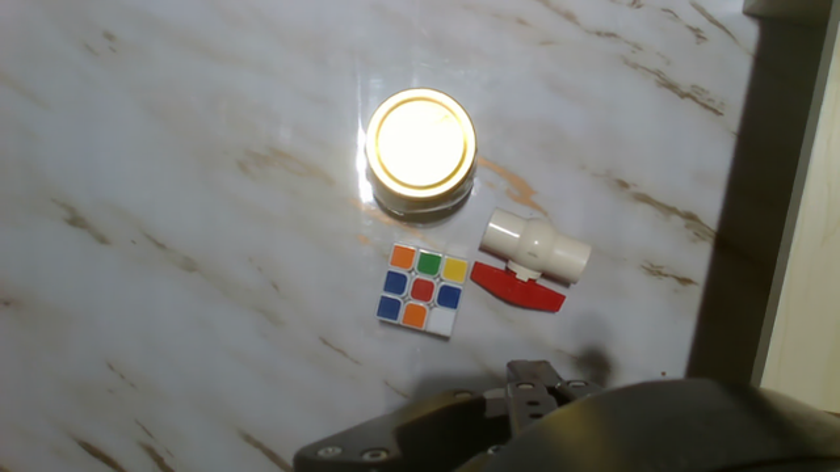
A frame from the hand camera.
width check, the gold-lidded jar seen at (421, 131) vs 0.1m: is it wider
A: No
B: Yes
A
Does a 0.1m opening suffice to grasp the colour cube seen at (427, 274) across its width?
A: Yes
B: No
A
